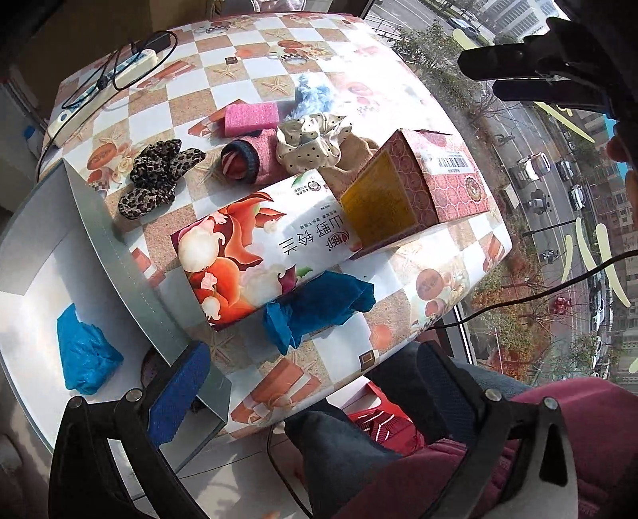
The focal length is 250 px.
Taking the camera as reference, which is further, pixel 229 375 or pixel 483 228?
pixel 483 228

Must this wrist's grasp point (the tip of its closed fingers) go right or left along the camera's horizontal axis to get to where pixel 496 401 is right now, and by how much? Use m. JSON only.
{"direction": "right", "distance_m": 0.060}

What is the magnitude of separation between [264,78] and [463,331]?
0.959 metres

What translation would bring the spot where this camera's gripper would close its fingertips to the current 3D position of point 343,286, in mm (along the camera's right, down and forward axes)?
(27, -22, 81)

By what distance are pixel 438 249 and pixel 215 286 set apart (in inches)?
11.80

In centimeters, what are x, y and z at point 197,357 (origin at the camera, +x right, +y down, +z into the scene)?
(-4.8, 3.5, 9.0)

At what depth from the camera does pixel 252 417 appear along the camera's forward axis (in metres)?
0.226

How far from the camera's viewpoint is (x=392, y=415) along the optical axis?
558mm

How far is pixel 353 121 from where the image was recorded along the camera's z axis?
1.056ft

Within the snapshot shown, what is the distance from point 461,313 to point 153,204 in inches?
36.88

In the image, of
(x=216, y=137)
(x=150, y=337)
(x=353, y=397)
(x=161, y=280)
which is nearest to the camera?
(x=150, y=337)

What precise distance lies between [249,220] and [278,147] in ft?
0.333

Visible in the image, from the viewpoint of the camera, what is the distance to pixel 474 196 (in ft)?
0.530

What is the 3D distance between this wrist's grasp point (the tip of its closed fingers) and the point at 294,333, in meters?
0.101

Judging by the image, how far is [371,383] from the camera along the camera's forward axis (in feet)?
2.709

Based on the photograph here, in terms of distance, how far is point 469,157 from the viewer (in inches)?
6.62

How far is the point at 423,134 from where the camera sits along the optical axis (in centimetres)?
15.6

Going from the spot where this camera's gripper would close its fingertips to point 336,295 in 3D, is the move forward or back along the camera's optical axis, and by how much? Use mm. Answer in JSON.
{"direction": "forward", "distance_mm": 85}

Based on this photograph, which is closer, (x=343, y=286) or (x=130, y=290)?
(x=130, y=290)

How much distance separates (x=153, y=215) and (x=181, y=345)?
15.2 cm

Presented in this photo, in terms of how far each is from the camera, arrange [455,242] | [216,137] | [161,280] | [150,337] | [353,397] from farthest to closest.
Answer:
1. [353,397]
2. [455,242]
3. [216,137]
4. [161,280]
5. [150,337]

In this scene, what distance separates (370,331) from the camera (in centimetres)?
27.4

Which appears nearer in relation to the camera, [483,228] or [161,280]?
[161,280]

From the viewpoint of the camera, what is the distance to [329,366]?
256 millimetres

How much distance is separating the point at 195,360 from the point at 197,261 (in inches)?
4.37

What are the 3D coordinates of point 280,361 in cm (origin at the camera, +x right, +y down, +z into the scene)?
(-3.4, 9.4, 24.4)

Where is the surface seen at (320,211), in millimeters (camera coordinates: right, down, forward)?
(7, -54, 214)
